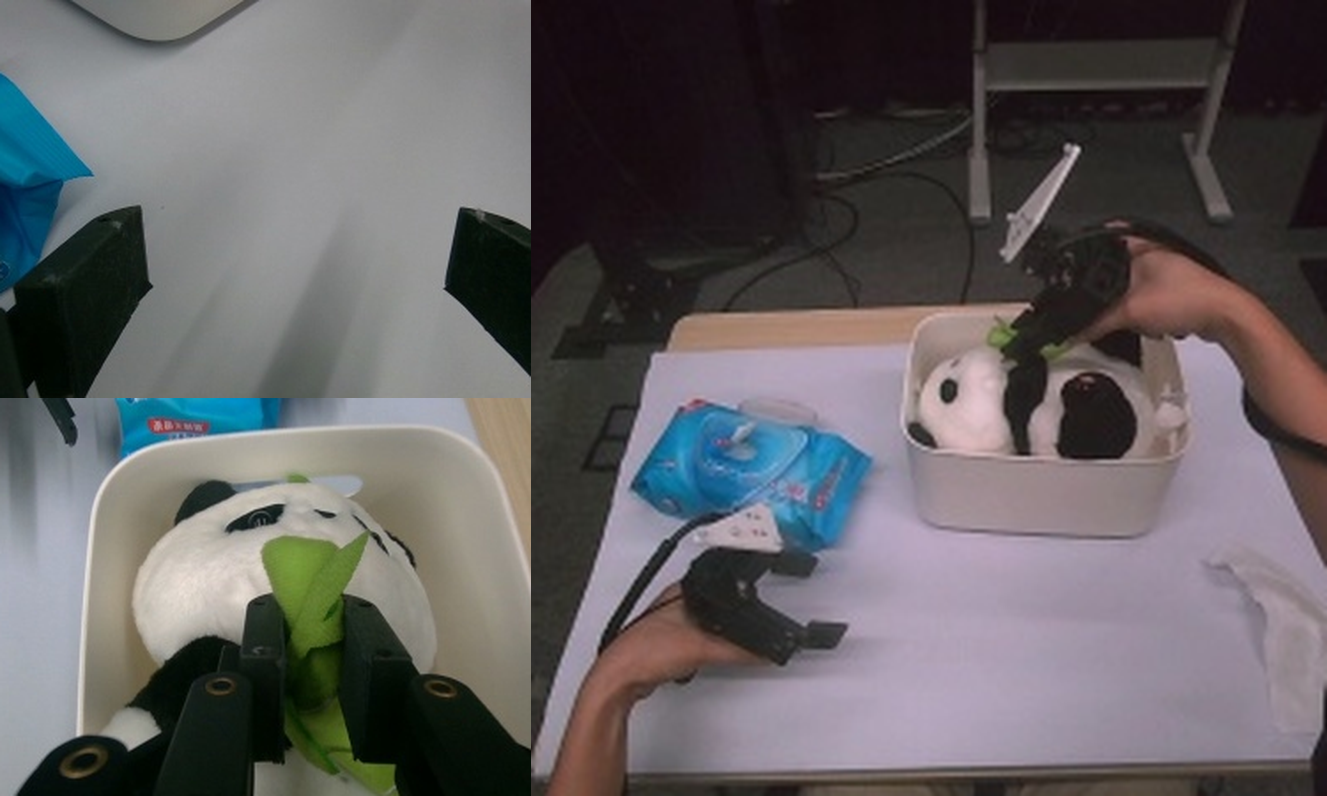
The surface at (448, 765) is how far from the camera (metres)? Roughly is fine. Answer in a sentence.
That's 0.05 m.
Give the depth of the surface at (156, 506) relative to the camera. [metres] Roughly is fine. Tell me briefly.
Somewhere near 0.20 m.
What distance is the surface at (434, 491) from the camera at (metres)? Roughly is fine. Tell me briefly.
Maybe 0.20 m.
Work out how far the surface at (487, 558) is from the camera's viewpoint. [metres] Roughly is fine. Tell me briefly.
Close to 0.18 m.
How far does the camera sit from the surface at (108, 511) (metres)? Roughly is fine. Tell me briefly.
Close to 0.17 m.
